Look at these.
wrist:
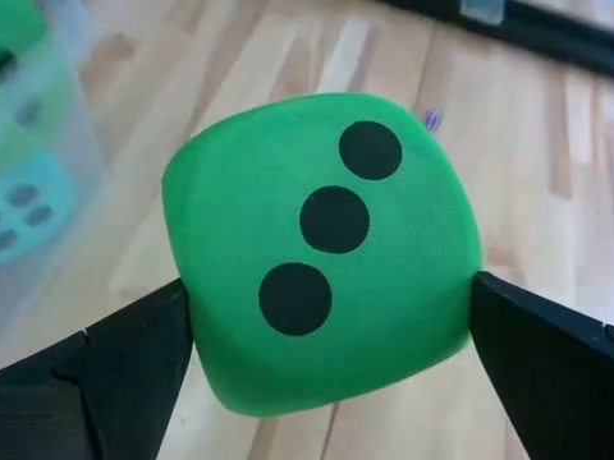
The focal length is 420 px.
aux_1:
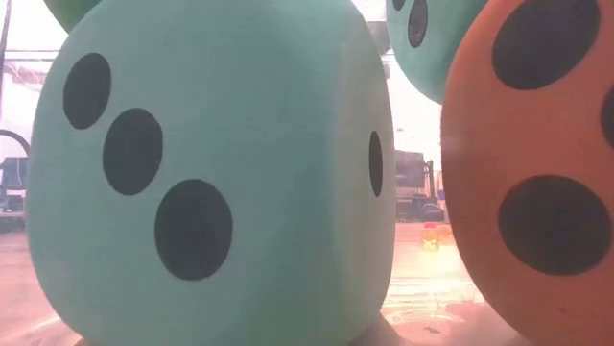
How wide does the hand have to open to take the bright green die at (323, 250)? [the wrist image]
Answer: 7.4 centimetres
